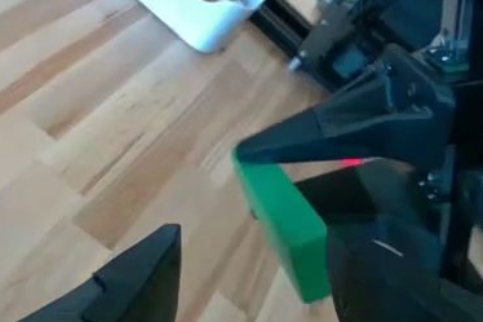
Depth-wise, along the approach, the green block lies in front of the fingers by 4 centimetres.
In the photo, the green block is found to the right of the gripper.
